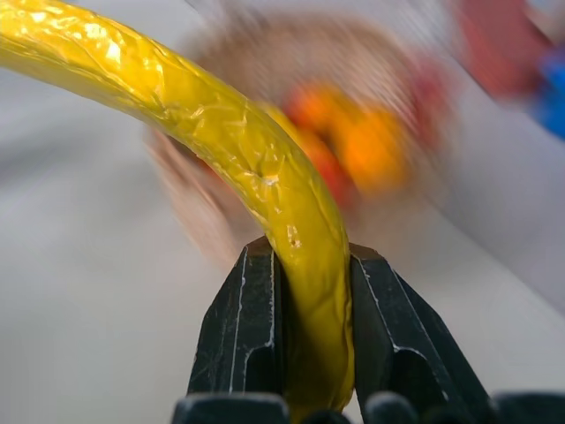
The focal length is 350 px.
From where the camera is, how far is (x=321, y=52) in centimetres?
28.7

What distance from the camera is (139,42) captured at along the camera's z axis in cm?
8.0

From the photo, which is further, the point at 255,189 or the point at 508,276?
the point at 508,276

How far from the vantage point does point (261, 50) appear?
0.282 metres

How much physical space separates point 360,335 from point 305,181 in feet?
0.115

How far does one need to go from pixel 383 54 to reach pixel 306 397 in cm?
25.5

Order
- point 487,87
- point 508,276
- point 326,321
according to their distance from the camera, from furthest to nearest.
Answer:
point 487,87, point 508,276, point 326,321

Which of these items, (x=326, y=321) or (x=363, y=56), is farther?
(x=363, y=56)

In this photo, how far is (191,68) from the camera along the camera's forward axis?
0.264ft

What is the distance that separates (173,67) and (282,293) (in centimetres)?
5.7

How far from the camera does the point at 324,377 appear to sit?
7.6 cm

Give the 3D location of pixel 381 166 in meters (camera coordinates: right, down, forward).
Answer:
(0.069, -0.030, 0.233)

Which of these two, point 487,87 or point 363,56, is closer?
point 363,56

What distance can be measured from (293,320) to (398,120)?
22.5cm

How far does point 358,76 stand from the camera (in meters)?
0.286

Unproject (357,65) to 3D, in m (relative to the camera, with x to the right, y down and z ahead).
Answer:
(0.064, -0.118, 0.282)

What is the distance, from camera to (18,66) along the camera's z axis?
0.299ft

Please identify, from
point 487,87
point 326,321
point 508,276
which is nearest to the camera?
point 326,321

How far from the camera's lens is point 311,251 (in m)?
0.076

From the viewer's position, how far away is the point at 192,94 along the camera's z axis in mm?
79

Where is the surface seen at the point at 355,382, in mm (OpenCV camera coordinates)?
(17, 37, 75)

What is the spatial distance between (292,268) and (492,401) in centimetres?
4.2

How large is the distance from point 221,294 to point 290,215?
0.022m
